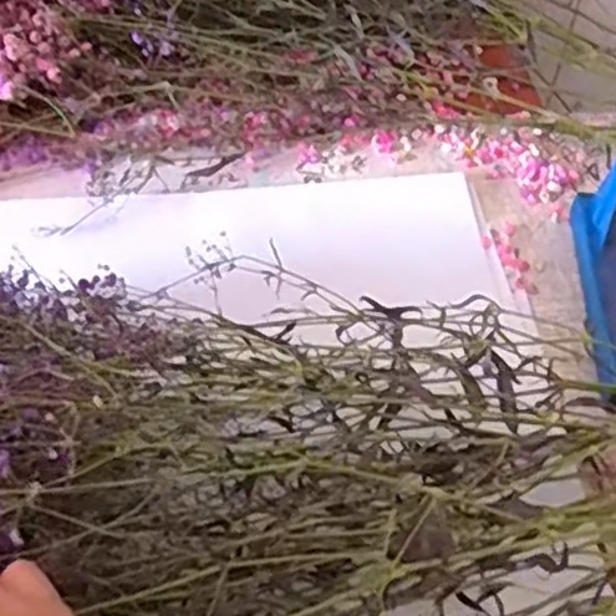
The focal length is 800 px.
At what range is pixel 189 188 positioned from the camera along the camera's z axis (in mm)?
741

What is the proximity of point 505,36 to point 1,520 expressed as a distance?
27.71 inches

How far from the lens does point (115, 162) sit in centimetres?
75.5

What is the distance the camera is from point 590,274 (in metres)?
0.68

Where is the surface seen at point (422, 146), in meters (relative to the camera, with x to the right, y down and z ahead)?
(0.115, -0.163, 0.788)

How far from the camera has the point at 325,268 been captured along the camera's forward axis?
71.2cm

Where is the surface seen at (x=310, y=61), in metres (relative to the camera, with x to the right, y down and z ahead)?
(0.003, -0.247, 0.778)

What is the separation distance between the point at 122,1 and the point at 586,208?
1.528ft

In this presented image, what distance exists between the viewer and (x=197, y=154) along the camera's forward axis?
0.76m

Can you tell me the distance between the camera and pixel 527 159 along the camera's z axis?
0.78 meters

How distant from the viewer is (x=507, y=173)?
2.526 feet

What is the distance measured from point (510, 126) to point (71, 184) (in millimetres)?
436

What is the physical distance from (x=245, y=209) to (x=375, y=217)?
120mm

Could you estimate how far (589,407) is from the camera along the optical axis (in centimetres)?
54.8

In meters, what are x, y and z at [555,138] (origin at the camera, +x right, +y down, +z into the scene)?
(0.255, -0.175, 0.804)

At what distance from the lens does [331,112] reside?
0.79 m
